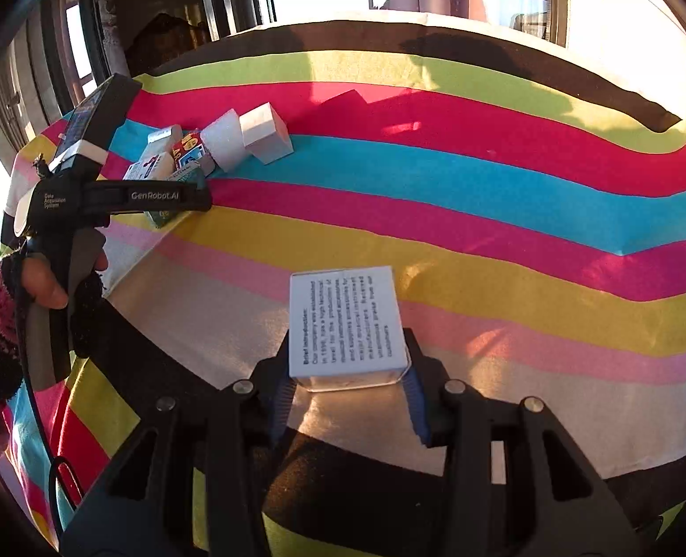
the point at column 440, row 405 vs the point at column 248, row 243 nearer: The point at column 440, row 405
distance between the point at column 248, row 243 and the point at column 408, row 45: 0.248 metres
the point at column 148, row 271 depth value: 0.182 metres
excess range of the point at column 408, row 45 relative to the point at column 166, row 302: 0.031 metres
the point at column 166, row 302 / the point at column 148, row 271 distance: 0.047 metres
